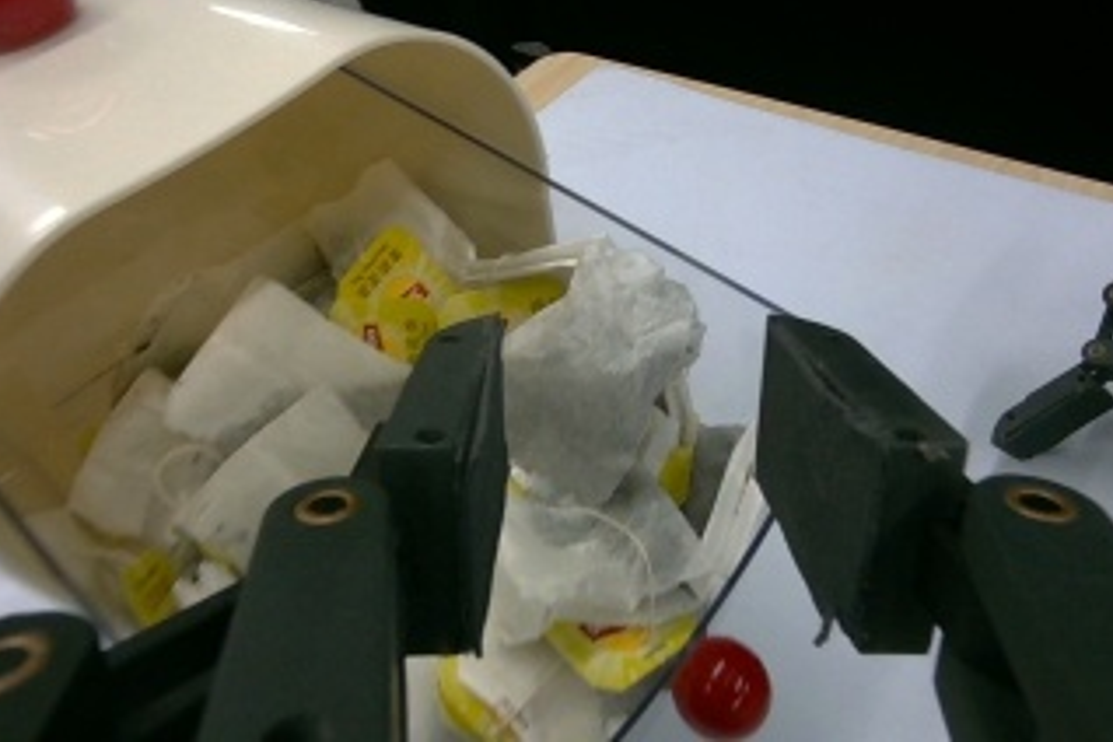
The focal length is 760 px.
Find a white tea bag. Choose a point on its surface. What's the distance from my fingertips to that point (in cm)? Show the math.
Where the fingertips would meet: pixel (639, 372), depth ≈ 11.4 cm
White tea bag: pixel (603, 337), depth ≈ 14.0 cm
Ahead = object depth − fingertip depth = 14.0 − 11.4 = 2.6 cm
Right of the fingertips ≈ -0.4 cm
Down from the fingertips ≈ -0.5 cm
Total distance = √(ahead² + right² + down²) = √(2.6² + (-0.4)² + (-0.5)²) = 2.7 cm
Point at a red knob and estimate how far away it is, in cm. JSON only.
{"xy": [722, 684], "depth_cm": 12.8}
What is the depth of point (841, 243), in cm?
38.2
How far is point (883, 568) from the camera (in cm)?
7.5
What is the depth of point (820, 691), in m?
0.24
